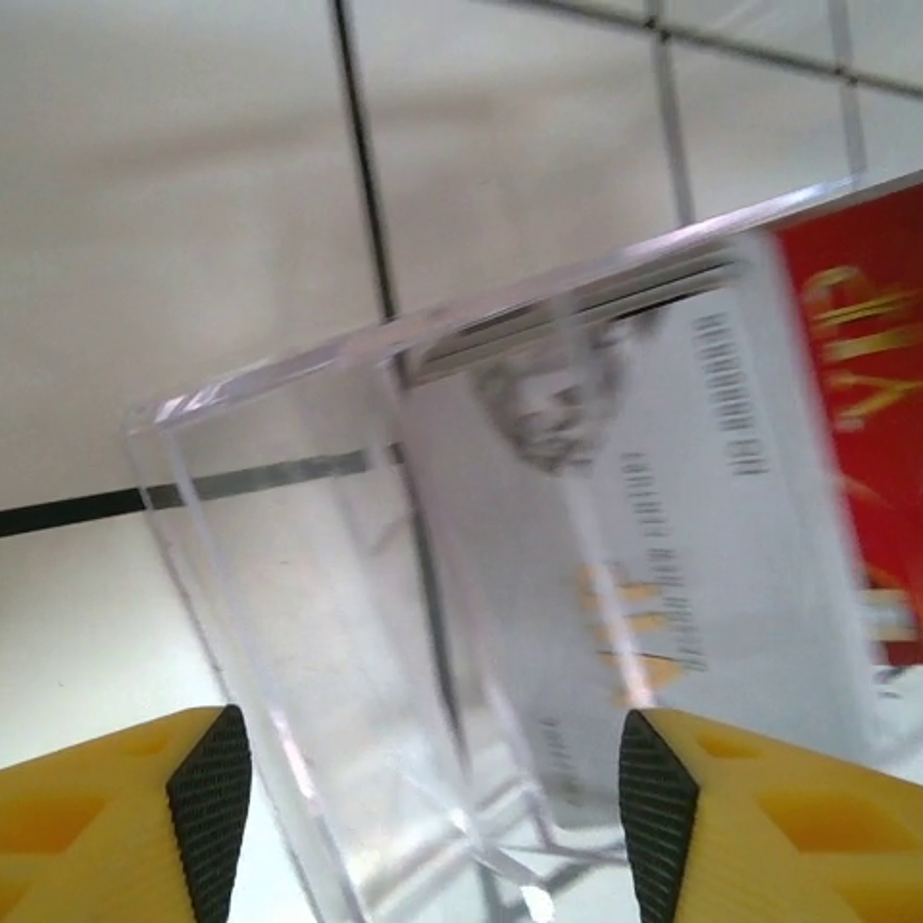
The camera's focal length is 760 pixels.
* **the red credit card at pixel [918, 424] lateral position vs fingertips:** 8.5cm to the right.
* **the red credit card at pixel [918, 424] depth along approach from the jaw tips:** 5.4cm.
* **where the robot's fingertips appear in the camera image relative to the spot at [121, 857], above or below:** Above.
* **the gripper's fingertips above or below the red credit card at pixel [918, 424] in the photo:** Below.
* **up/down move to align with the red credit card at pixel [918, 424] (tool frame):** 2.0cm up.
